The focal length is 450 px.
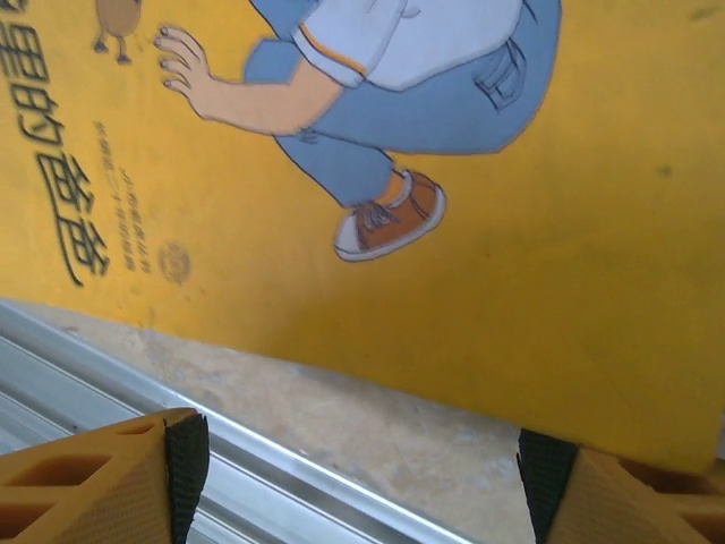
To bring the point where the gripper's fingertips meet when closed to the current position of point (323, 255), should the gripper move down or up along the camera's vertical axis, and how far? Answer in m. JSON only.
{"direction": "up", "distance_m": 0.037}

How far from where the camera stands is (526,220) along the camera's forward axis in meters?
0.070

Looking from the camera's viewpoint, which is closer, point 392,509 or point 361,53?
point 361,53

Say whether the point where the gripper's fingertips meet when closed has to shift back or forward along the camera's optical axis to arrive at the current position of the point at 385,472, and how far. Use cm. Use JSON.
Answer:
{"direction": "forward", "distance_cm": 2.7}

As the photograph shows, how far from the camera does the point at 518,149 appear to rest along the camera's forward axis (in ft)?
0.224

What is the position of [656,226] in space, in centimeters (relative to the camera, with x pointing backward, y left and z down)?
(-6.2, -4.1, -0.6)

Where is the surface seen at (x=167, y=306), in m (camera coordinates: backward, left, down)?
(-0.110, 0.048, 0.009)

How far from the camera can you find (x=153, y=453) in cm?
7.3

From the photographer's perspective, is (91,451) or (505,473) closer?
(91,451)

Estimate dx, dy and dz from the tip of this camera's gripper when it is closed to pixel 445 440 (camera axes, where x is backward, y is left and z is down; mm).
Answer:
(-17, -21, 9)

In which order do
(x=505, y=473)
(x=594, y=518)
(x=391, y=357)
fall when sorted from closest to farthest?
(x=594, y=518) → (x=391, y=357) → (x=505, y=473)

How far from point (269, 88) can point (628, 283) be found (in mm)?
70

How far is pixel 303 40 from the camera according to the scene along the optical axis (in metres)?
0.080

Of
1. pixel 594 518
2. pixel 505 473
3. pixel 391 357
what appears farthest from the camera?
pixel 505 473

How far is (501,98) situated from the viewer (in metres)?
0.068

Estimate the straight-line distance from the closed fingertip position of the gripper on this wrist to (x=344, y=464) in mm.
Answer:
38

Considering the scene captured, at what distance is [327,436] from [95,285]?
76 millimetres

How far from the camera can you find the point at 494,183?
71mm

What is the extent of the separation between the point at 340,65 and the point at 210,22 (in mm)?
29

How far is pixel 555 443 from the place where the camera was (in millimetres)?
77

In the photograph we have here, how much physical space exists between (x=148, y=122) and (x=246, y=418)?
86 mm

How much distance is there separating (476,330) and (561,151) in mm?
32

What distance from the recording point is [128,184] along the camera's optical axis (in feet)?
0.345

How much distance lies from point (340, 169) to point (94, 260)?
7.6cm

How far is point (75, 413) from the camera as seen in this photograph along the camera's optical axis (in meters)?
0.166

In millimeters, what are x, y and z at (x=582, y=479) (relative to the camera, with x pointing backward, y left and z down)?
(-69, -35, 33)

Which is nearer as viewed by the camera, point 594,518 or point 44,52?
point 594,518
